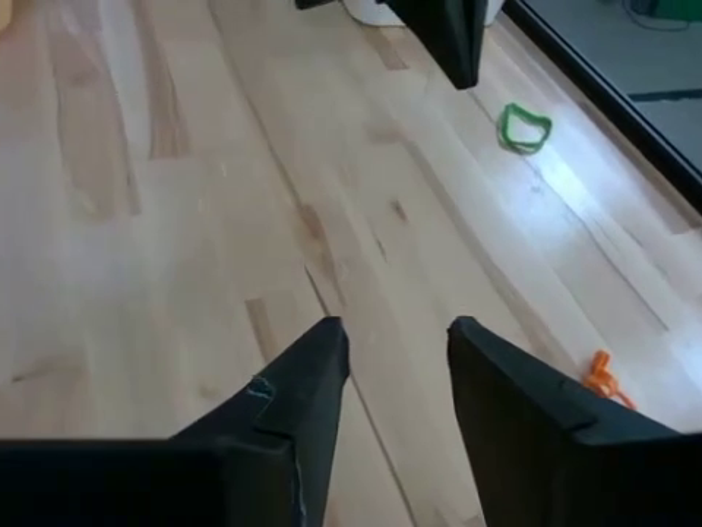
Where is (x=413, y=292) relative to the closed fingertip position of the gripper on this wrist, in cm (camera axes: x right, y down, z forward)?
(2.9, 0.1, 20.4)

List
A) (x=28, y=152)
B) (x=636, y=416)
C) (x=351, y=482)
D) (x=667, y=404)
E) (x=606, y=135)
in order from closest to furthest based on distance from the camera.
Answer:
(x=636, y=416), (x=351, y=482), (x=667, y=404), (x=28, y=152), (x=606, y=135)

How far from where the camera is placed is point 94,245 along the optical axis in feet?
0.952

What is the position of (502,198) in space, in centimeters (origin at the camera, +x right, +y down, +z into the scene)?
(12.2, -5.3, 38.2)

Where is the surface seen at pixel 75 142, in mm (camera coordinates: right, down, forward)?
(-194, -85, 334)

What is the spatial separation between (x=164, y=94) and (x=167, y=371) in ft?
0.769

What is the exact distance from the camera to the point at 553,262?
1.153ft

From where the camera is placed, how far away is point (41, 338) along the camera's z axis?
25.2 centimetres

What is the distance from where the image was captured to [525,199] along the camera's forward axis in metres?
0.385

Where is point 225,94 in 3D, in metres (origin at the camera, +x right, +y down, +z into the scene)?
(-0.103, -0.140, 0.392)

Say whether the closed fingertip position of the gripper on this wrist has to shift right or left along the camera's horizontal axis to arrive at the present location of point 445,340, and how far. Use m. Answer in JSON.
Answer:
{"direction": "right", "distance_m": 0.047}

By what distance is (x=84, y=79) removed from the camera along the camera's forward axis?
1.223 ft

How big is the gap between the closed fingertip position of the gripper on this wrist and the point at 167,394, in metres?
0.182

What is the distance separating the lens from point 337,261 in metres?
0.316

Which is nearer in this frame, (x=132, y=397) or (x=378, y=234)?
(x=132, y=397)

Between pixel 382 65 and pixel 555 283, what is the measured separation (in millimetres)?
265

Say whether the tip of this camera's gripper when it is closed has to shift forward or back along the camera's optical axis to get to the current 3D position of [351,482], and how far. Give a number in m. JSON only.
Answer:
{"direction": "forward", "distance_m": 0.130}

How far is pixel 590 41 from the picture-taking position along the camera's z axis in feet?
7.992

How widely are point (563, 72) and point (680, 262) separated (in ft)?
0.828

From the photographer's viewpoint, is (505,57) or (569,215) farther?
(505,57)

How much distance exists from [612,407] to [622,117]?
49.0cm

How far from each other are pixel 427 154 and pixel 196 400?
26.2 cm

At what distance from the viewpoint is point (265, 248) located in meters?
0.312

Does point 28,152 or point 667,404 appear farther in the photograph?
point 28,152

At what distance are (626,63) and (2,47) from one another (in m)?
2.740

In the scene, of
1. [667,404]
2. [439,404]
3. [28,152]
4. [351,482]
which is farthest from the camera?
[28,152]

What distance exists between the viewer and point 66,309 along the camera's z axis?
0.264 m
